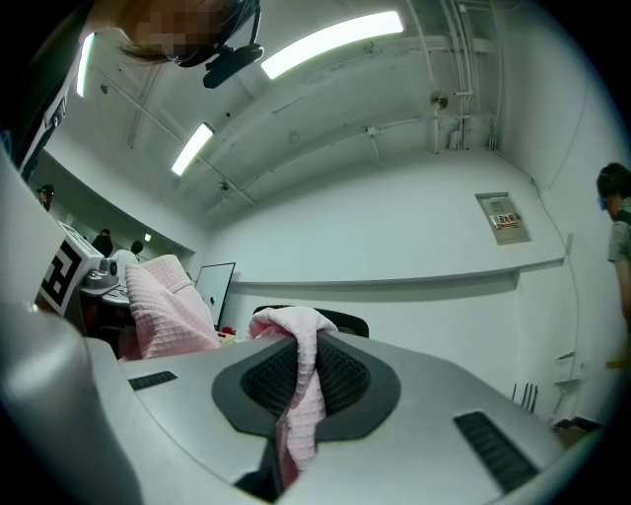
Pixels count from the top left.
Input: dist point <319, 221> to point <263, 243>? Report lengths in metres. Tell me briefly.
Output: The distance is about 0.96 m.
Input: distance from camera to point <333, 366>? Report lengths in metres. Tell me briefly.
Output: Roughly 0.08 m from the viewpoint.
Input: Say the depth of point <263, 243>. Report lengths in metres. Tell me briefly.
Output: Approximately 2.22 m.
